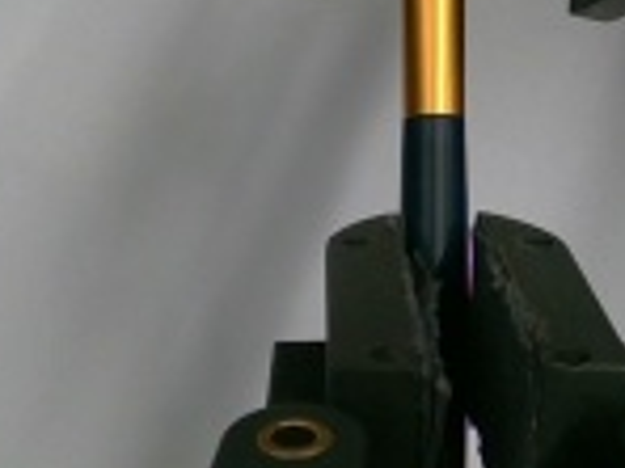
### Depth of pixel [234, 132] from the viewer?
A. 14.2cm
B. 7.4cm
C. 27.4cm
C

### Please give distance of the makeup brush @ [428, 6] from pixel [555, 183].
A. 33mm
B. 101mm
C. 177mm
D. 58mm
C

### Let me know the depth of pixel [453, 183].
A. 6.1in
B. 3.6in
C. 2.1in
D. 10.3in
B

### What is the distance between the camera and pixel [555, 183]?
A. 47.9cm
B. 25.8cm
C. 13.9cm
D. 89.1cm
B

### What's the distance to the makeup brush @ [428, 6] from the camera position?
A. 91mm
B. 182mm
A

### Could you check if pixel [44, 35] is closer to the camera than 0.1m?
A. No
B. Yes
A

